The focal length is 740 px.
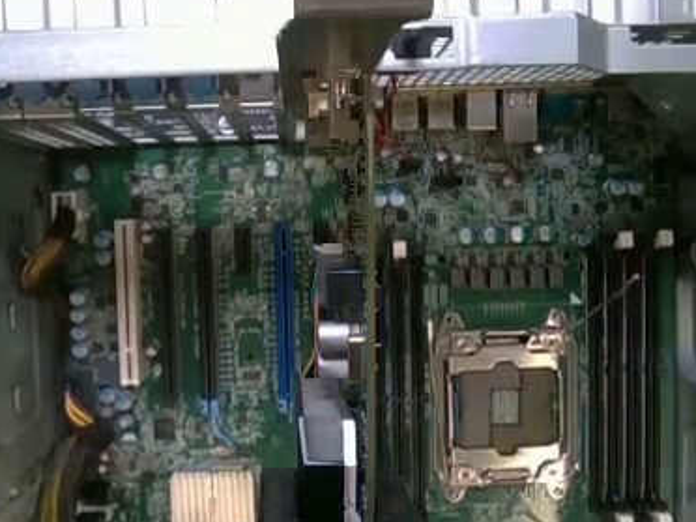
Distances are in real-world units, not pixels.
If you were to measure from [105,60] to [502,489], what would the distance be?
29.9cm

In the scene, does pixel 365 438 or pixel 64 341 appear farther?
pixel 64 341

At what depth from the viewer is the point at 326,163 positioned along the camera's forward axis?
0.38 m

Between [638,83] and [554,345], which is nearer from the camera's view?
[638,83]

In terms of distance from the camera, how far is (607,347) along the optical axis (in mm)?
403

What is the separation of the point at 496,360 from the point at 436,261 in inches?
2.39

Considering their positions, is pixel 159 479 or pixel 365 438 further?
pixel 159 479

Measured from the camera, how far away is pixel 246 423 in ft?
1.28

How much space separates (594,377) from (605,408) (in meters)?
0.02

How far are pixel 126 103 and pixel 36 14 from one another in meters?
0.17

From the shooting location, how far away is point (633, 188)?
39.3cm

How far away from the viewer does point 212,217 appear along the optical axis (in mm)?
383

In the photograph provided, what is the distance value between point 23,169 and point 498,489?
294 millimetres

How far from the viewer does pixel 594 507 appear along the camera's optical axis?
0.40 metres

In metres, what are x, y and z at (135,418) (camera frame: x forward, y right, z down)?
(0.385, -0.113, 0.084)

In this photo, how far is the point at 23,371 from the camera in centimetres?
33.5

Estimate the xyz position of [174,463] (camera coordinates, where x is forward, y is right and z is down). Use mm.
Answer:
(389, -93, 108)

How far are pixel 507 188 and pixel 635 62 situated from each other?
5.38 inches

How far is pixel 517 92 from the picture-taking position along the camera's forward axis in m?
0.36

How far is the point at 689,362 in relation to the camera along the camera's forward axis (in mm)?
401

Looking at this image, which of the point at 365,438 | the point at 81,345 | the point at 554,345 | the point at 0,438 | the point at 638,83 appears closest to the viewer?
the point at 365,438

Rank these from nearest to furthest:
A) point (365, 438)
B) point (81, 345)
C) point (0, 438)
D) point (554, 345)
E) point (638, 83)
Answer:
point (365, 438) → point (0, 438) → point (638, 83) → point (81, 345) → point (554, 345)

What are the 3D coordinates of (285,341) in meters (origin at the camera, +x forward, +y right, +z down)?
(0.382, -0.033, 0.042)
